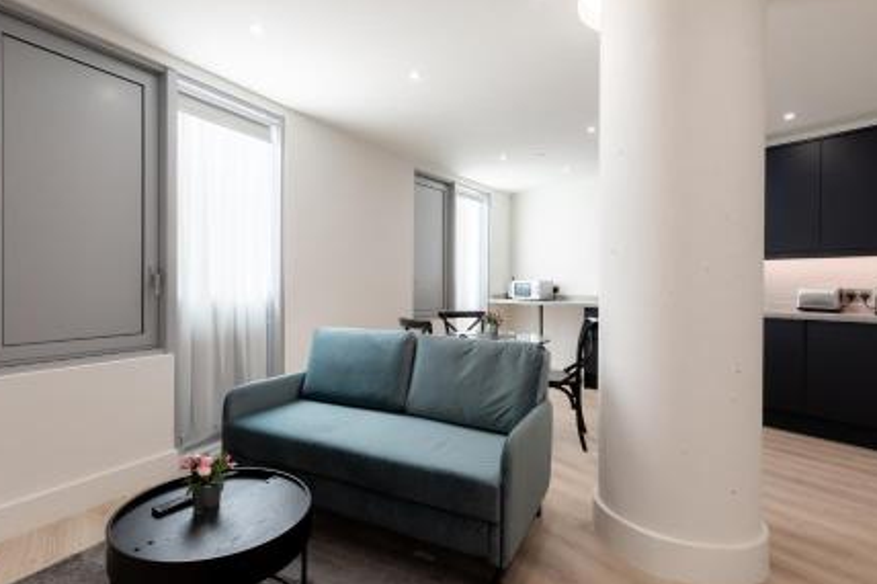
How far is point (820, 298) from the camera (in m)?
4.008
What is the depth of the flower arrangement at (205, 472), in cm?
160.0
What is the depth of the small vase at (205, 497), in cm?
160.1
